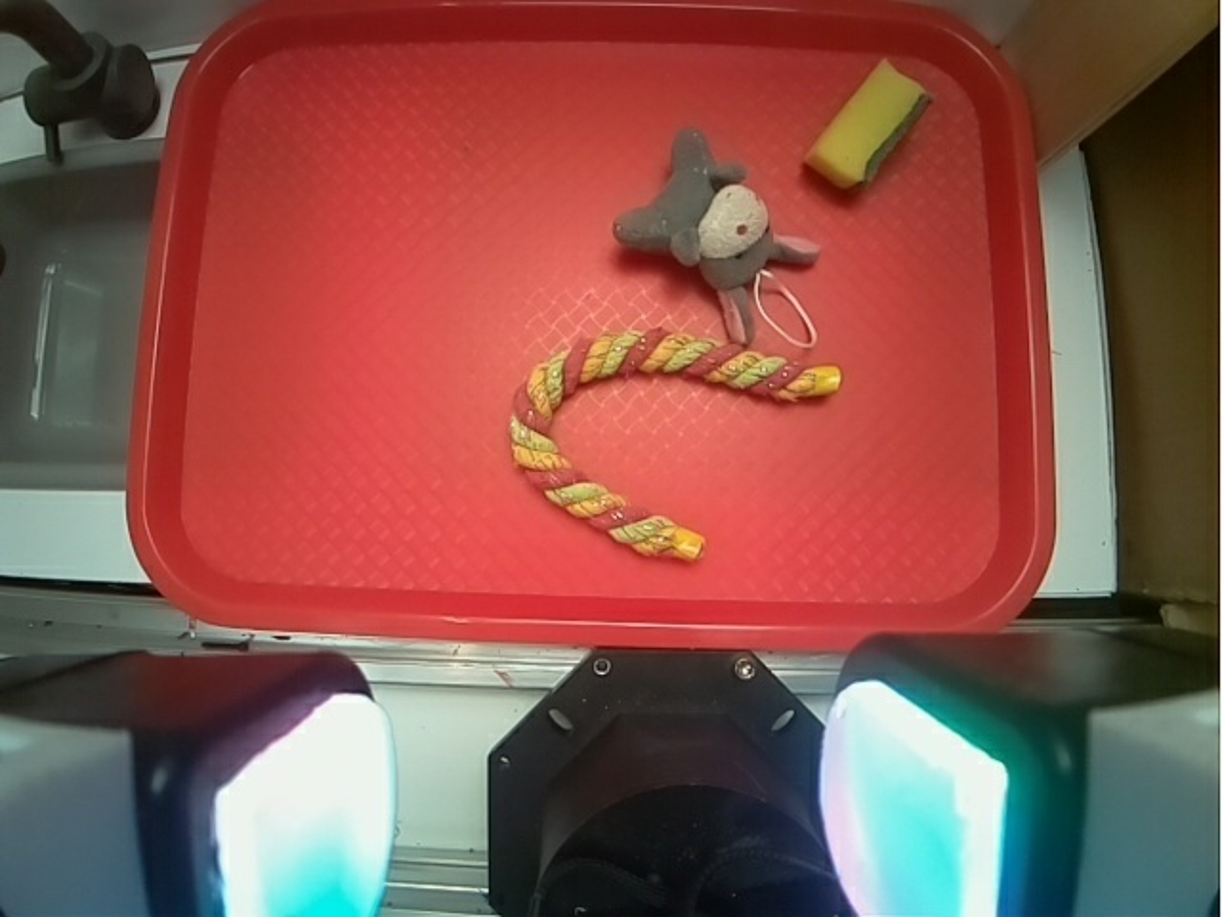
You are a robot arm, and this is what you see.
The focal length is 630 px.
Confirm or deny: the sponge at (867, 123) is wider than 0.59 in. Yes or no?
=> yes
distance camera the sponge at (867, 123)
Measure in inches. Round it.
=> 11 in
